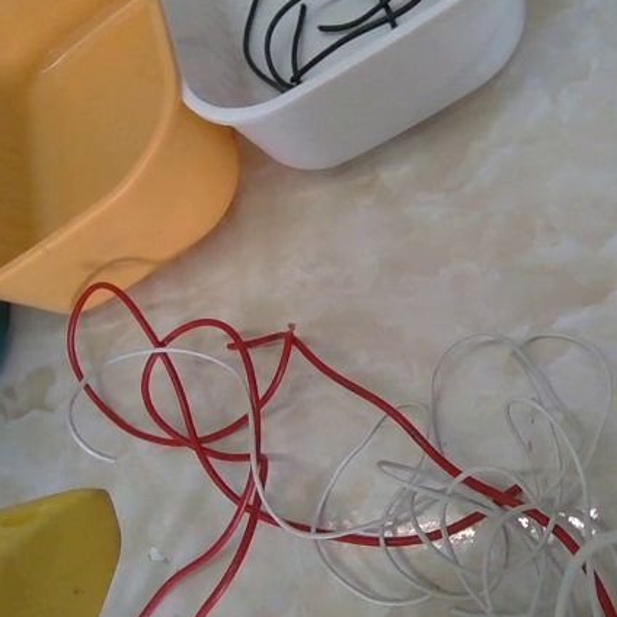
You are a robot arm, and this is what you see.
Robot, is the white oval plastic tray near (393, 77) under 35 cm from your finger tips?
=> Yes
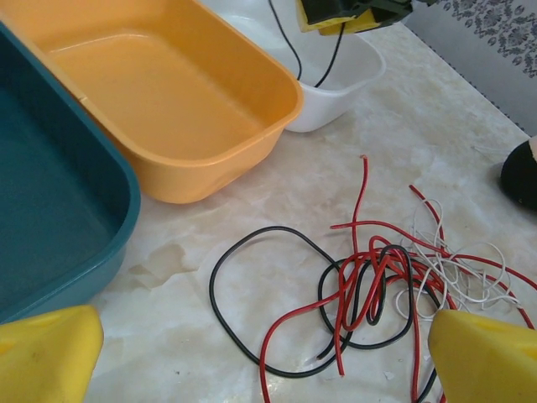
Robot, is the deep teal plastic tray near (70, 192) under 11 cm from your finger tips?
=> No
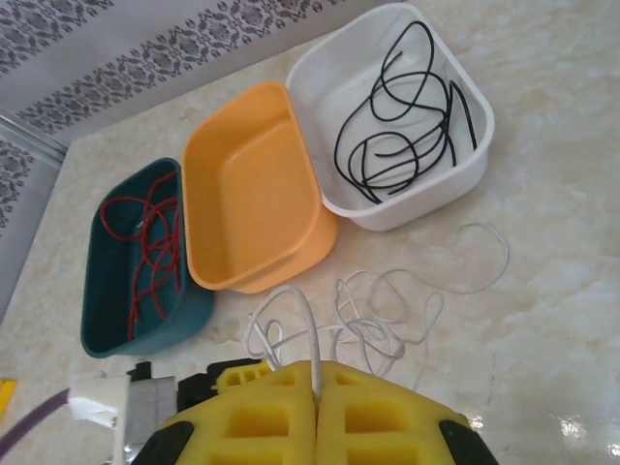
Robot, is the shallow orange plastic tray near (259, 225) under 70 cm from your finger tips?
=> Yes
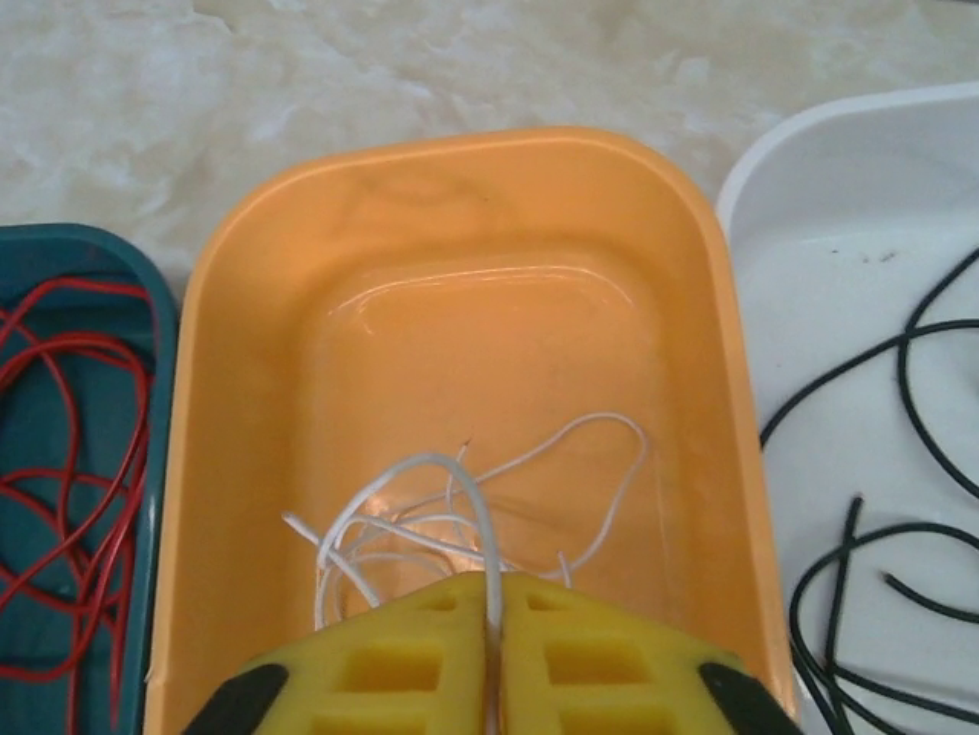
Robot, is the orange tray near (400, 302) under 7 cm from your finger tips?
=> No
